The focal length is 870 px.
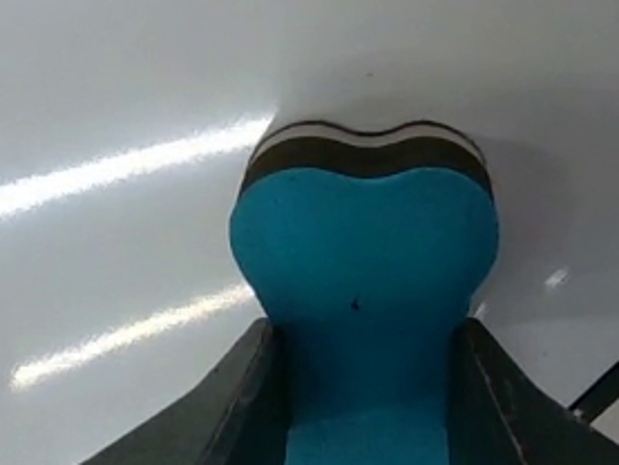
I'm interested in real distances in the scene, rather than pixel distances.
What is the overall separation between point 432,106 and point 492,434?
0.060 m

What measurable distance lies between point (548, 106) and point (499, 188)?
0.016m

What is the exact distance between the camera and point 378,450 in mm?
148

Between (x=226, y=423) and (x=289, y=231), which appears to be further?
(x=289, y=231)

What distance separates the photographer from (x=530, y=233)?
0.144 meters

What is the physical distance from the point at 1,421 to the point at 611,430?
0.128 meters

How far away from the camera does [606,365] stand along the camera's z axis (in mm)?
155

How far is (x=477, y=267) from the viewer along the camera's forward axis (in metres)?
0.129

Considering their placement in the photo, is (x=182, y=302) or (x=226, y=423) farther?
(x=182, y=302)

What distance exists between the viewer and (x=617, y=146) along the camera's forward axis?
0.135 metres

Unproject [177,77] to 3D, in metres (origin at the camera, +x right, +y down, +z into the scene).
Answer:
(-0.020, -0.024, 0.139)

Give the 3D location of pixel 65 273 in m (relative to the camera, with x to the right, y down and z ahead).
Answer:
(-0.044, 0.008, 0.161)

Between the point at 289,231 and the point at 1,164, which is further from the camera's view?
the point at 1,164

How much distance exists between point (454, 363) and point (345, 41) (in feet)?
0.168

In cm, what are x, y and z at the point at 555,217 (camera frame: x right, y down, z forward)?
(4.1, -0.2, 14.2)

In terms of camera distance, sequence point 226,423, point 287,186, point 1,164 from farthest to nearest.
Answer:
1. point 1,164
2. point 287,186
3. point 226,423

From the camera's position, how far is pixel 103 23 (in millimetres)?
137

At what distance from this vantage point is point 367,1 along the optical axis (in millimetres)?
129

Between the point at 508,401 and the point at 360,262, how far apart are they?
35mm

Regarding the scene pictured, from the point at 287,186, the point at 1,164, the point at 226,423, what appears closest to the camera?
the point at 226,423

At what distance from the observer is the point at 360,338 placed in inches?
5.36

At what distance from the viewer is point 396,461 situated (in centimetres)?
14.8
